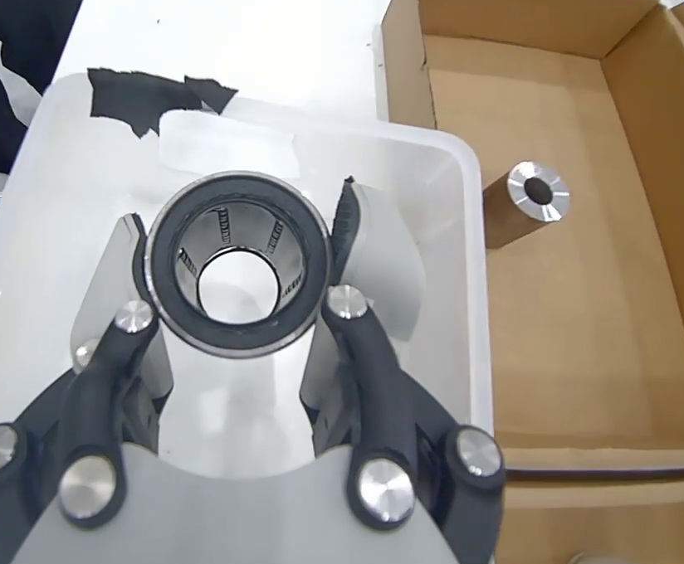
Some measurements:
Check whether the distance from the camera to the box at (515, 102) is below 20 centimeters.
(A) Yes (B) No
(B) No
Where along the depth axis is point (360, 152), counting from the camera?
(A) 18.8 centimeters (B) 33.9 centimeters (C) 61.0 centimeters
(A) 18.8 centimeters
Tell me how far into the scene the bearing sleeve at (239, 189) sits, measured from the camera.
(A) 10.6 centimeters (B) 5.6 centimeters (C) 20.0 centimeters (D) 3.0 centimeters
(A) 10.6 centimeters
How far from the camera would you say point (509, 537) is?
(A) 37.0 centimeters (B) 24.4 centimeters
(B) 24.4 centimeters
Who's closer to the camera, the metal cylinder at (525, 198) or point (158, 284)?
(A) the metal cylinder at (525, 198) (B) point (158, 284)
(B) point (158, 284)
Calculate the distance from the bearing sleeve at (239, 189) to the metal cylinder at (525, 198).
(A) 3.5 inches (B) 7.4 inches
(B) 7.4 inches
